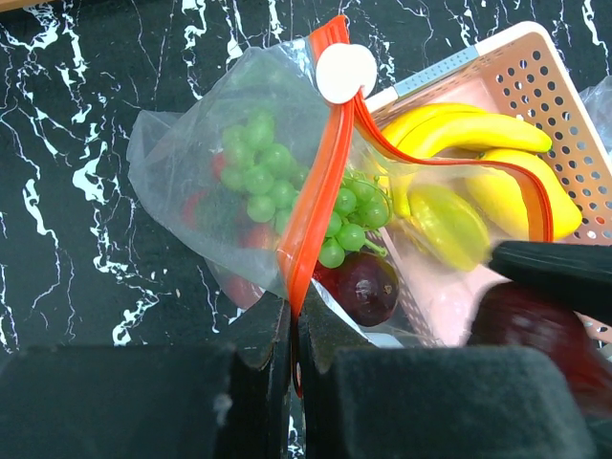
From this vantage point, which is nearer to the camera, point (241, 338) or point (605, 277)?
point (241, 338)

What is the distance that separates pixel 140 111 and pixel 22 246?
16.5 cm

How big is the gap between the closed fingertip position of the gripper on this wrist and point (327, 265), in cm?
10.5

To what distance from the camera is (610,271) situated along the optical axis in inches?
4.24

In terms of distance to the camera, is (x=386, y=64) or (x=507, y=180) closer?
(x=507, y=180)

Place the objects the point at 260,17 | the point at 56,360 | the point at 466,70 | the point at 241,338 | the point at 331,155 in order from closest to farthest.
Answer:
the point at 56,360 < the point at 241,338 < the point at 331,155 < the point at 466,70 < the point at 260,17

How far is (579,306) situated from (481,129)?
22.7 centimetres

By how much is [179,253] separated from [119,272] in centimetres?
5.8

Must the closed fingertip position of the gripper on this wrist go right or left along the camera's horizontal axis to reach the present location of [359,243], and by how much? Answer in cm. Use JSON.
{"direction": "right", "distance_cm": 4.2}

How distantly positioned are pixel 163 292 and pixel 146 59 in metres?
0.22

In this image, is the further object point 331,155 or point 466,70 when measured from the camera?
point 466,70

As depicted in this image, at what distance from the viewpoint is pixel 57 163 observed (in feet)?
1.13

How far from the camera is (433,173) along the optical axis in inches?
13.41

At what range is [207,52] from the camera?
0.36 metres

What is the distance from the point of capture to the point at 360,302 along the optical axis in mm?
247

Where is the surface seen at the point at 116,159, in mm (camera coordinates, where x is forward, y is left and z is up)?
(351, 172, 69)

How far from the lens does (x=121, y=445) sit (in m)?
0.03

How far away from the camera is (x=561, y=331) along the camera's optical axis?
13.7 centimetres

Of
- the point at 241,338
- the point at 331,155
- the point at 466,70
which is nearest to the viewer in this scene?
the point at 241,338

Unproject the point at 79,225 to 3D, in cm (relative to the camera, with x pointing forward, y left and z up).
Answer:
(34.7, 20.5, 0.6)

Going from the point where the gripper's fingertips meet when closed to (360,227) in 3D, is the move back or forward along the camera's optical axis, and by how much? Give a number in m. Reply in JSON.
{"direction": "forward", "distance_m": 0.109}

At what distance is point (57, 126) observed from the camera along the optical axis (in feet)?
1.13

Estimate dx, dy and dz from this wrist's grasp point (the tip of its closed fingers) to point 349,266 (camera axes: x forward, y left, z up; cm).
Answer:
(10.4, -3.6, -0.4)

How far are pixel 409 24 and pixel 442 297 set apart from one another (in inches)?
11.15

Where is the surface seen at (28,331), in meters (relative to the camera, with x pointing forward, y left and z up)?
(0.341, 0.250, -0.091)

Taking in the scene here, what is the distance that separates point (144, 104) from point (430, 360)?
0.38 metres

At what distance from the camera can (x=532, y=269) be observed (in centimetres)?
12.8
